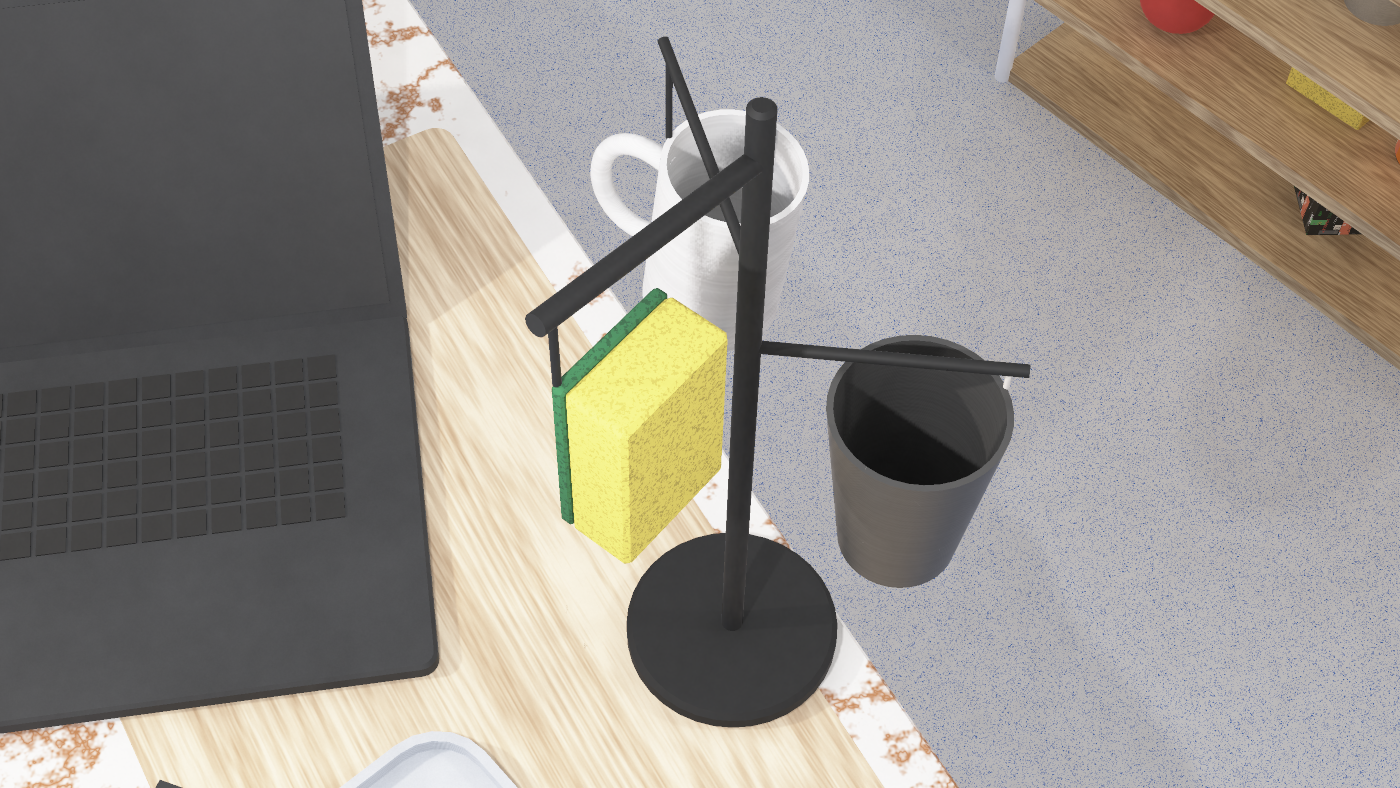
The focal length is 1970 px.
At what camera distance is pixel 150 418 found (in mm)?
1123

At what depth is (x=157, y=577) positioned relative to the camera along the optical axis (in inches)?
41.98

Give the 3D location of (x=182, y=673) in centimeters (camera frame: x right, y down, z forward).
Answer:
(-27.2, 14.7, 103.4)

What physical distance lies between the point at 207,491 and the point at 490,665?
7.55 inches

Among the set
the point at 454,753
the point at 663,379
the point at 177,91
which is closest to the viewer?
the point at 663,379

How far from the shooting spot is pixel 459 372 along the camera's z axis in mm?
1160

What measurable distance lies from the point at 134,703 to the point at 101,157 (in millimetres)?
306

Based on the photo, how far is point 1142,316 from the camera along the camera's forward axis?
206.0 cm

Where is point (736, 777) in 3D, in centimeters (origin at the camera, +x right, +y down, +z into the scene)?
(1.9, 19.9, 101.9)

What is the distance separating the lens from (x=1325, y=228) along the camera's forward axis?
209.2 cm

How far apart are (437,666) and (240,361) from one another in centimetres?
22.9

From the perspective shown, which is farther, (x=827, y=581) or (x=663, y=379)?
(x=827, y=581)

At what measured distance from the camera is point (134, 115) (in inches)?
43.00

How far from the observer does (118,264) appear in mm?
1128

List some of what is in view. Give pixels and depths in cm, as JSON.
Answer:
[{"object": "cup", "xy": [911, 448], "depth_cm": 90.3}]

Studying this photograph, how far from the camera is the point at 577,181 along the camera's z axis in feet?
7.065

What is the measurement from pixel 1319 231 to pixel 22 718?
4.977ft

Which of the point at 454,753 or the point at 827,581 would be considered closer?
the point at 454,753
